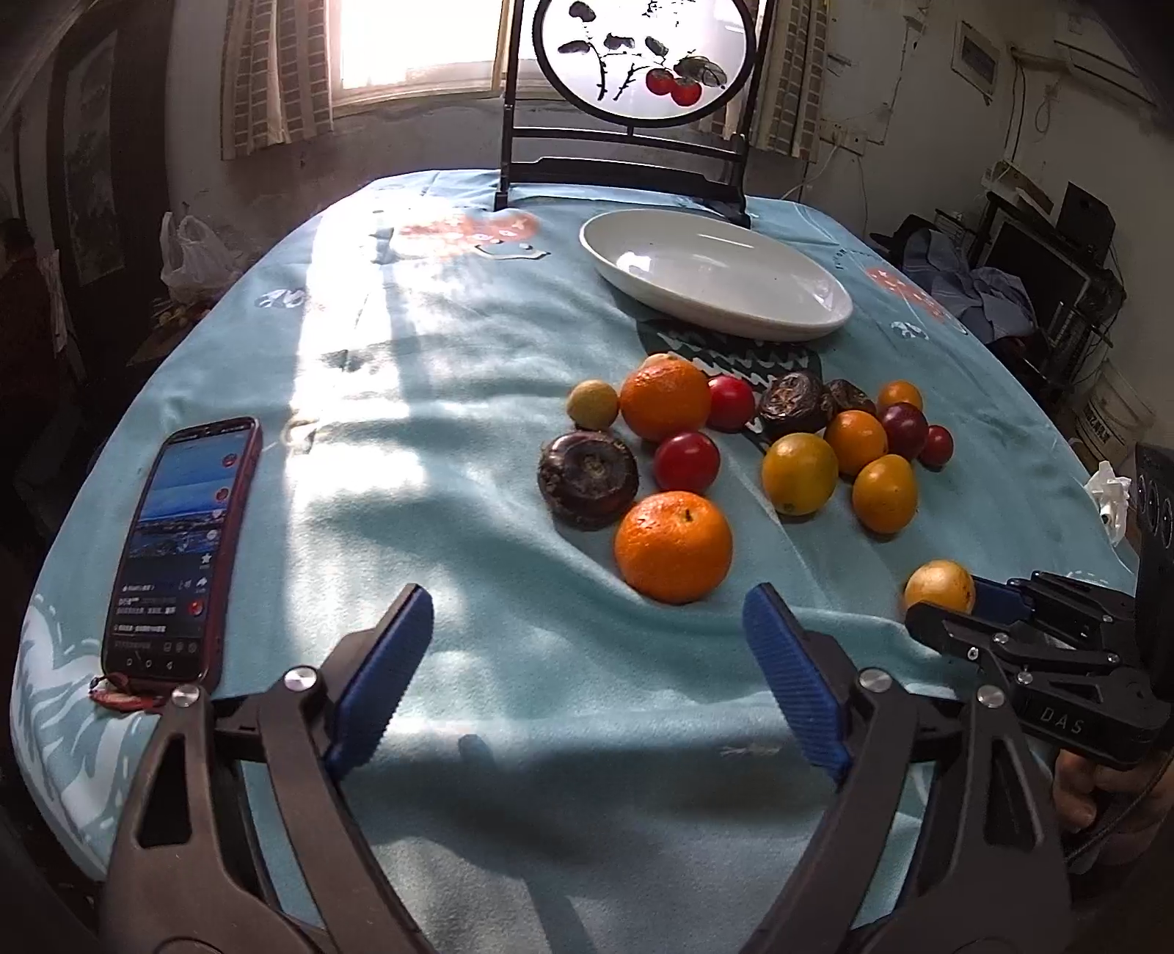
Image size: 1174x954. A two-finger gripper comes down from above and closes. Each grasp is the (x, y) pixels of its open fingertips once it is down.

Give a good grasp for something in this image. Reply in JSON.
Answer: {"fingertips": [[743, 454], [840, 521]]}

